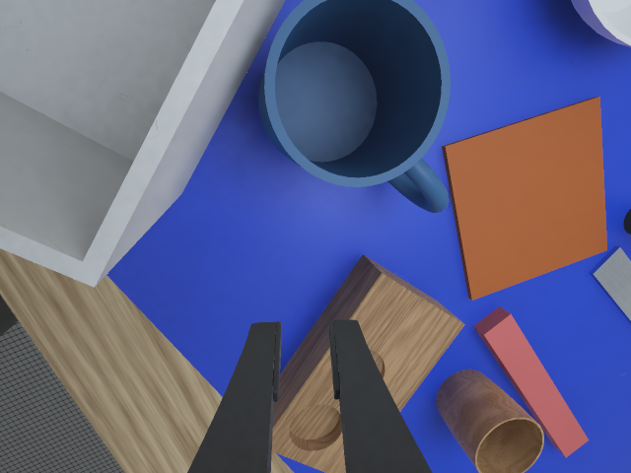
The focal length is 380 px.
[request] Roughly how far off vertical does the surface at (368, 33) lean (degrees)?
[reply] 1 degree
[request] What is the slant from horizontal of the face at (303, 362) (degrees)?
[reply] 90 degrees
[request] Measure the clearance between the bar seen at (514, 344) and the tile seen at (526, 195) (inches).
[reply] 0.6 inches
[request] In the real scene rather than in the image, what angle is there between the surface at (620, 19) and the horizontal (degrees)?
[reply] 38 degrees
